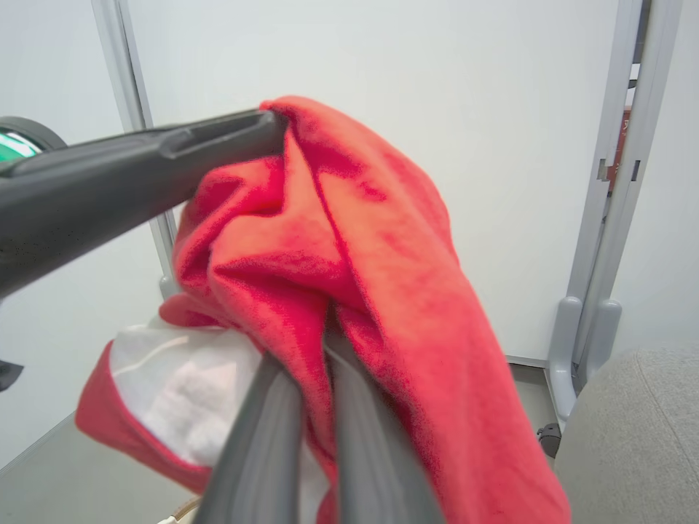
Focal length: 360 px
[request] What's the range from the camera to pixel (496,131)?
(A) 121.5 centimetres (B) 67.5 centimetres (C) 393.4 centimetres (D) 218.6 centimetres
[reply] B
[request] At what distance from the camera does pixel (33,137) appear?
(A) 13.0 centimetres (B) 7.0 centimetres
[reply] A
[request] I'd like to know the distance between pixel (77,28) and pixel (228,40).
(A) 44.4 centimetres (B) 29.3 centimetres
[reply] B
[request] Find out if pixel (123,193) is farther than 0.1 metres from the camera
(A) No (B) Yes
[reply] A
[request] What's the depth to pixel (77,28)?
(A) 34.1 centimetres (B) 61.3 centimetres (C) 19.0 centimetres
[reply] B
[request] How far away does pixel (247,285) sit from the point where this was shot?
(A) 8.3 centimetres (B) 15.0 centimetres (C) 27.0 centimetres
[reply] A
